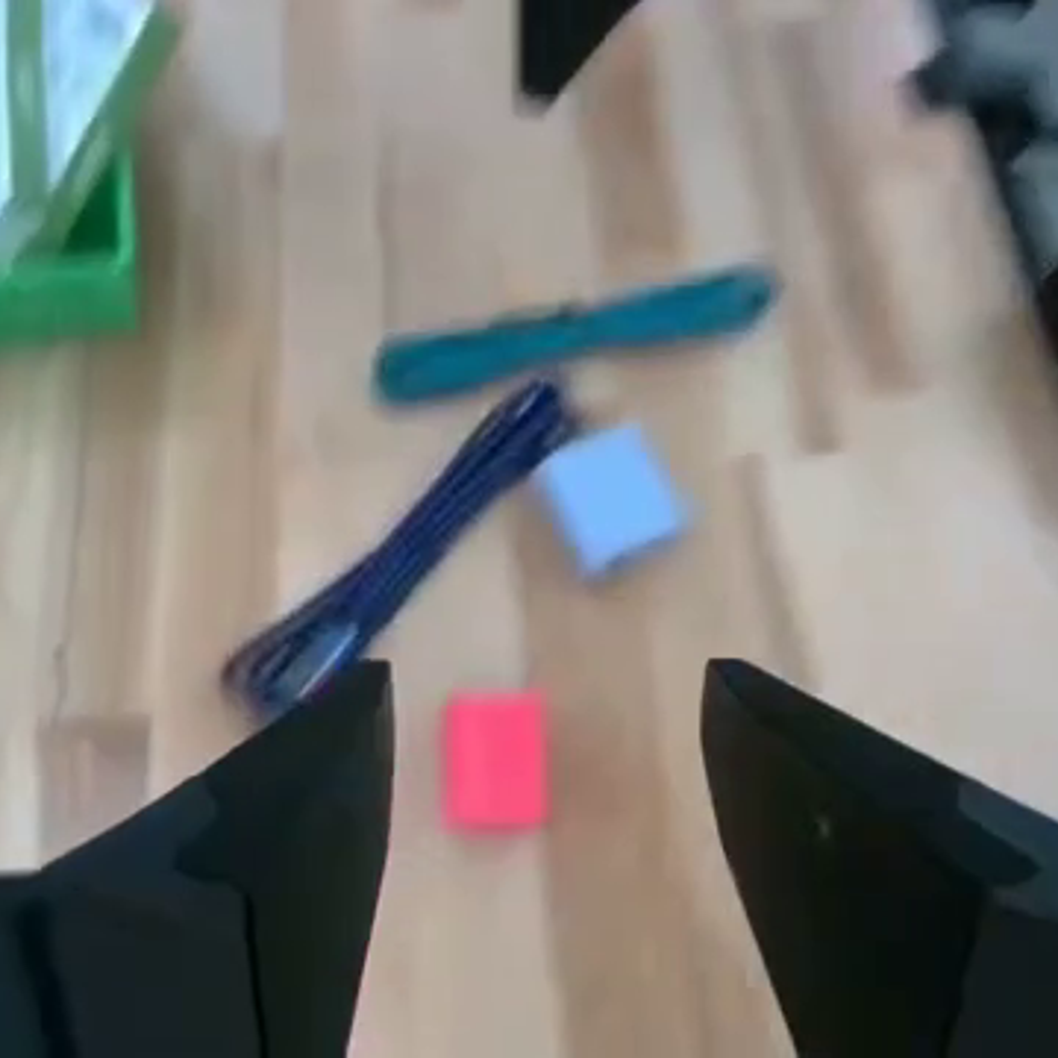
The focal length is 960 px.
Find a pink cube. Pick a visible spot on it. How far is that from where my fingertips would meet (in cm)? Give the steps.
Where the fingertips would meet: pixel (559, 705), depth ≈ 11.0 cm
Pink cube: pixel (495, 762), depth ≈ 29.7 cm
Ahead = object depth − fingertip depth = 29.7 − 11.0 = 18.7 cm
Right of the fingertips ≈ -0.3 cm
Down from the fingertips ≈ 5.0 cm
Total distance = √(ahead² + right² + down²) = √(18.7² + (-0.3)² + 5.0²) = 19.4 cm
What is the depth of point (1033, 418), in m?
0.39
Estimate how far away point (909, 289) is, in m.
0.41
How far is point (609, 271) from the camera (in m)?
0.41
